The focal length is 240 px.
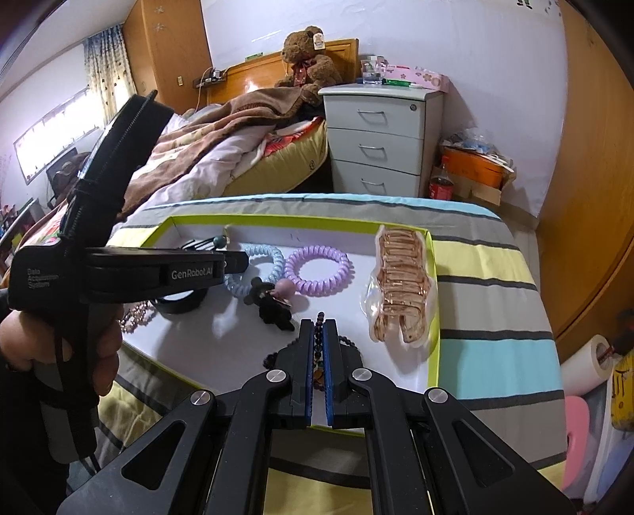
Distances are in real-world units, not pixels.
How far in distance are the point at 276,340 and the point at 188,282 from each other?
7.9 centimetres

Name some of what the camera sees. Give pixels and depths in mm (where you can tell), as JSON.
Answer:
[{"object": "dark bead bracelet", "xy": [318, 337]}, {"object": "purple coil", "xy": [319, 269], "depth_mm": 202}]

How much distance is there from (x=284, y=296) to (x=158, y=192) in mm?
566

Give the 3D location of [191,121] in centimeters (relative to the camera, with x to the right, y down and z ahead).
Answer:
(-83.0, -97.2, 127.3)

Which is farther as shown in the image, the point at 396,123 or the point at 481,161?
the point at 481,161

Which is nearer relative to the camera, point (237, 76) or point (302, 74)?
point (302, 74)

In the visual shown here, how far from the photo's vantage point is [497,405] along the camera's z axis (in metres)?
0.10

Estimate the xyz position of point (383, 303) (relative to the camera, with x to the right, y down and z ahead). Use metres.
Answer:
(0.035, 0.019, 0.120)

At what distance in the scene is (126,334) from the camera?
171 mm

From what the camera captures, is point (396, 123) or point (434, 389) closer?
point (434, 389)

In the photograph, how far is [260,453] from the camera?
46mm

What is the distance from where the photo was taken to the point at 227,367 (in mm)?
148

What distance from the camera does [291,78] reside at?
0.90 meters

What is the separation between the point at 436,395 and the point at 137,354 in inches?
8.55

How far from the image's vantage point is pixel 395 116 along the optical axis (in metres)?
0.67

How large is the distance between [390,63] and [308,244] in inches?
48.82

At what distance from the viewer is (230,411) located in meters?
0.06

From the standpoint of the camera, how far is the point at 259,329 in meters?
0.17
